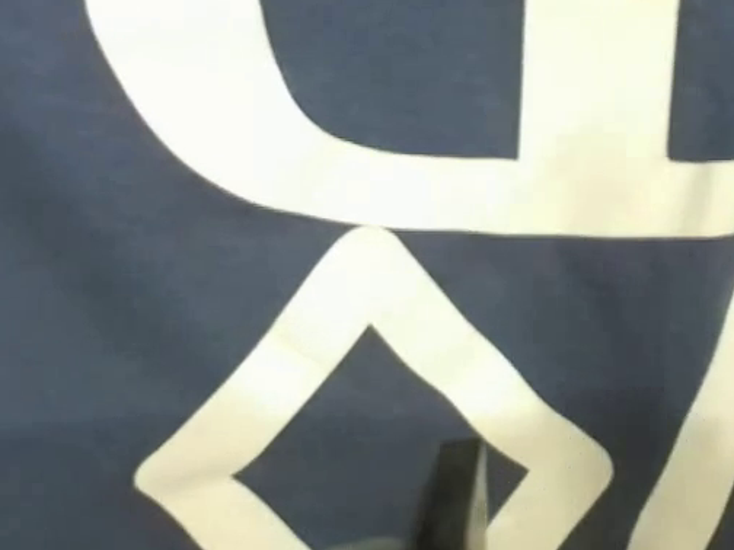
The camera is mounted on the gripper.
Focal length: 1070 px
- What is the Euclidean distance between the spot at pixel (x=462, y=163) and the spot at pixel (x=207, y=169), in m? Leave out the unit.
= 0.048
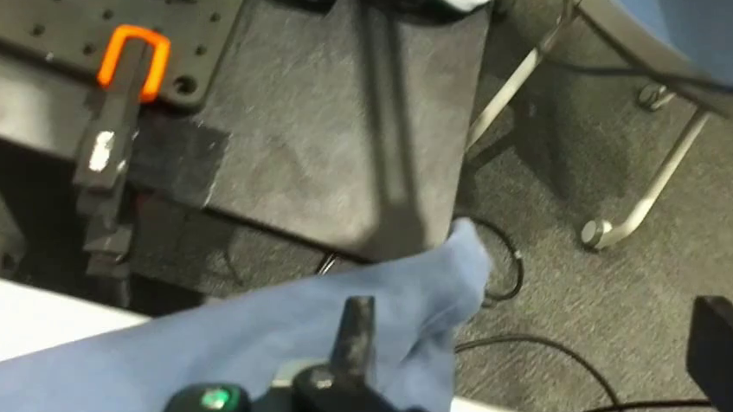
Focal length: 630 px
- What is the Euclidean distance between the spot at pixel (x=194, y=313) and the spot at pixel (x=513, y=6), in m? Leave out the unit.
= 1.268
